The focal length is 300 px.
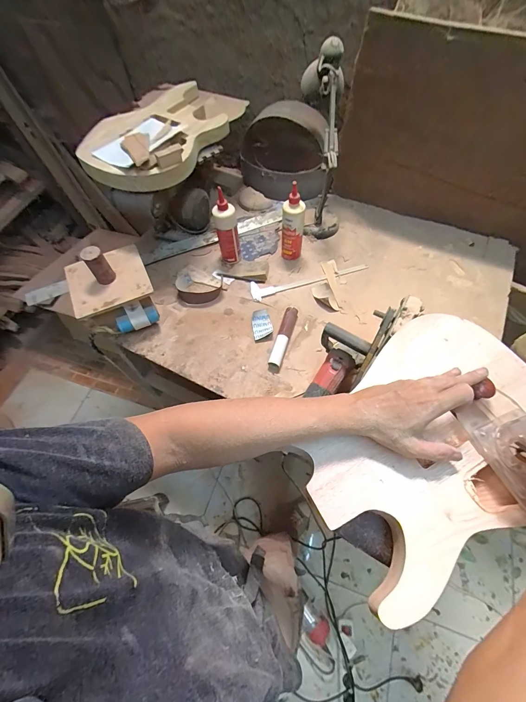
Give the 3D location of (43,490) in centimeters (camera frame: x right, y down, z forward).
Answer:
(-17.0, 10.9, 23.2)

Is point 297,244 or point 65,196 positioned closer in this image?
point 297,244

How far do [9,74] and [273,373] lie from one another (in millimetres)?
1543

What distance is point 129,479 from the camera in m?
0.284

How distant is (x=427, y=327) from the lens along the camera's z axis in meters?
0.482

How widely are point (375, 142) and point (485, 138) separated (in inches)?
11.29

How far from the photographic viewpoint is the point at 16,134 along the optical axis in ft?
3.987

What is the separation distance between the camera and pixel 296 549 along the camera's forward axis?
1.115 metres

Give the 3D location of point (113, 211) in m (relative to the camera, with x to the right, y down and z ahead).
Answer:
(-0.763, -0.711, 1.526)

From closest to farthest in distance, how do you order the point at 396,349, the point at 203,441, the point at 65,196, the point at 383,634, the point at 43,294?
the point at 203,441
the point at 396,349
the point at 43,294
the point at 383,634
the point at 65,196

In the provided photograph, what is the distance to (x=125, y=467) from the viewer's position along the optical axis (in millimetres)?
281

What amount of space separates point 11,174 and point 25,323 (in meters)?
0.650

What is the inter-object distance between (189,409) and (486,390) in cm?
38.4

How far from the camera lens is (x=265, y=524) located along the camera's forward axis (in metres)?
1.210

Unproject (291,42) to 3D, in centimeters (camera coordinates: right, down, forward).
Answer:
(8.4, -92.7, 89.9)

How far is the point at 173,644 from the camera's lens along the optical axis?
0.252 m

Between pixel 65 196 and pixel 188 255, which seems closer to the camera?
pixel 188 255

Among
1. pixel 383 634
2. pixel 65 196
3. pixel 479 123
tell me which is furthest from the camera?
pixel 65 196

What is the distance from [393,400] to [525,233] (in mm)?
1000

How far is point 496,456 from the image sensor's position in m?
0.379

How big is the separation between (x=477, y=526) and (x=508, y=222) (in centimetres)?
99.8

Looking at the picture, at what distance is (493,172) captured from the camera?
33.38 inches
